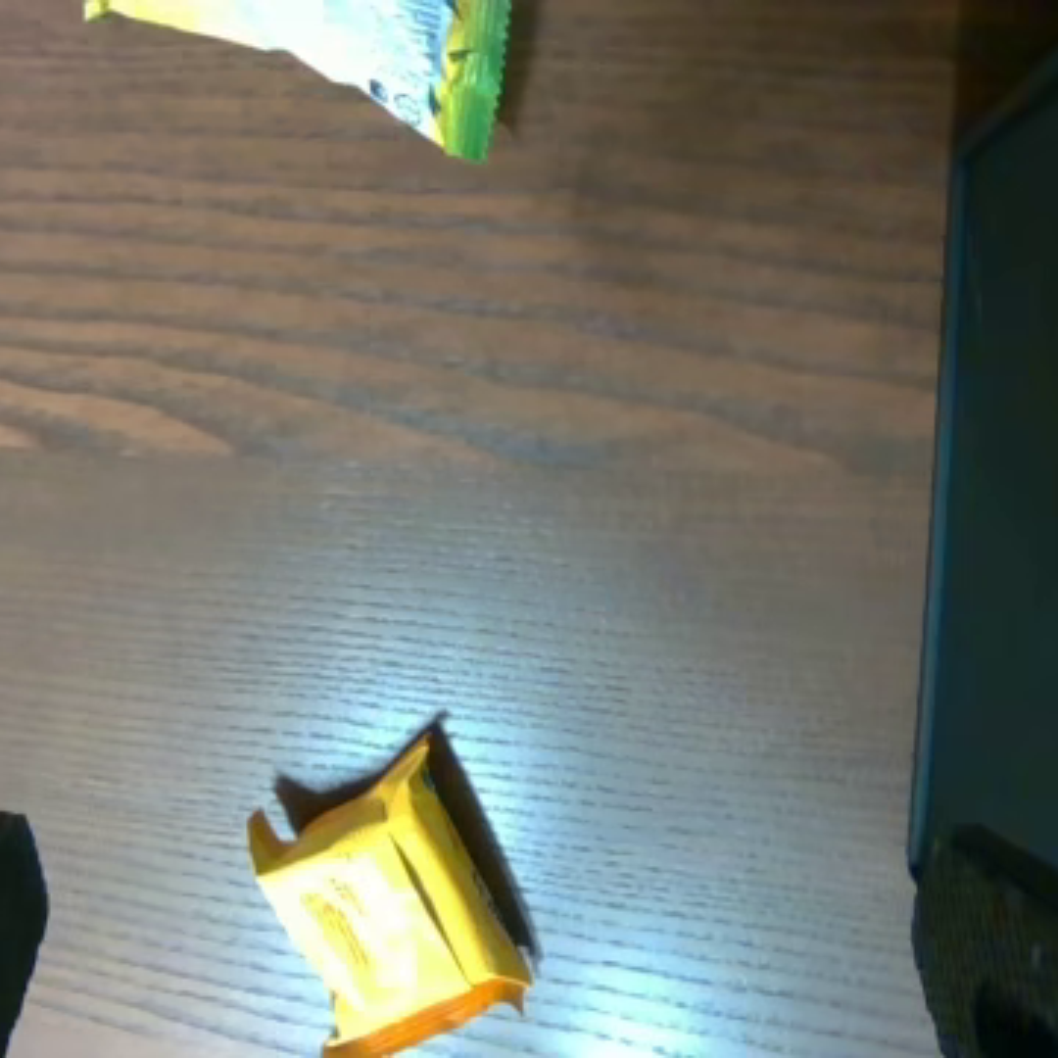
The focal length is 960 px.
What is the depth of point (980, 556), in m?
0.210
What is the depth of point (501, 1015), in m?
0.272
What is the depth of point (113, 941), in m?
0.292
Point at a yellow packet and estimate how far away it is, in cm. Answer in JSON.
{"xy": [377, 891], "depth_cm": 24.4}
